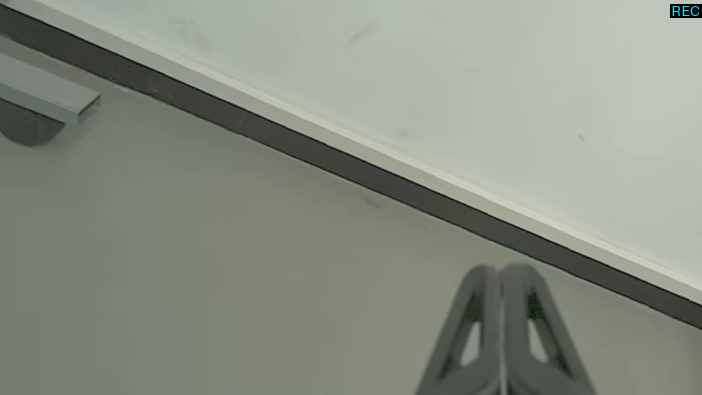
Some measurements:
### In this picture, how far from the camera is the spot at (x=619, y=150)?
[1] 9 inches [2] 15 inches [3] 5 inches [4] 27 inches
4

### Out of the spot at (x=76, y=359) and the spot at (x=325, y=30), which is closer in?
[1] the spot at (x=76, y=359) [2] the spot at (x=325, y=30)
1

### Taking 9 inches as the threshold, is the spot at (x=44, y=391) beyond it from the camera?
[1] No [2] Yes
2

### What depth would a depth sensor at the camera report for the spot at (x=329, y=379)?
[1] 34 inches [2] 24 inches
2

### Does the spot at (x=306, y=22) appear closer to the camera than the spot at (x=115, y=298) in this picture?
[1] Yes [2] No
2

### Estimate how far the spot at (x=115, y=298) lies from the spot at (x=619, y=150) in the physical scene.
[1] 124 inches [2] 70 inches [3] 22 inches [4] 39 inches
3

